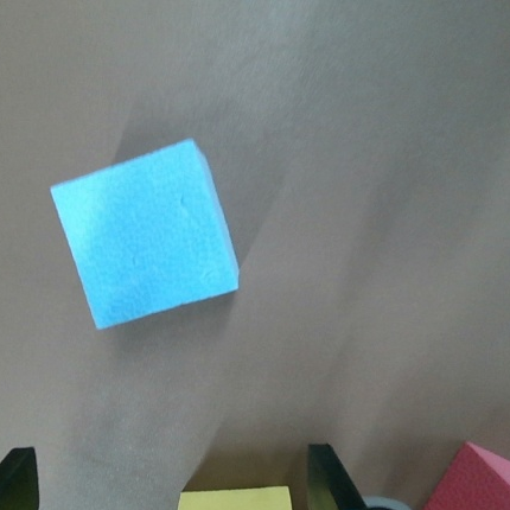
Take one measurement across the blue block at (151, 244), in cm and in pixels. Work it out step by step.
Physical size: about 5.9 cm
Edges: (124, 162), (172, 306)
Apparent size = sqrt((172 - 124)^2 + (306 - 162)^2) = 152 px
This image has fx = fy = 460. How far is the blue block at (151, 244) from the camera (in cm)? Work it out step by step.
Depth = focal length * physical size / apparent size = 460 * 5.9 / 152 = 17.9 cm
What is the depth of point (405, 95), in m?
0.218
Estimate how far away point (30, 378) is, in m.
0.255
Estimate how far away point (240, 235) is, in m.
0.234
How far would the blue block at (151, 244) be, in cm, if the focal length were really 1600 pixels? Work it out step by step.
Depth = focal length * physical size / apparent size = 1600 * 5.9 / 152 = 62.1 cm
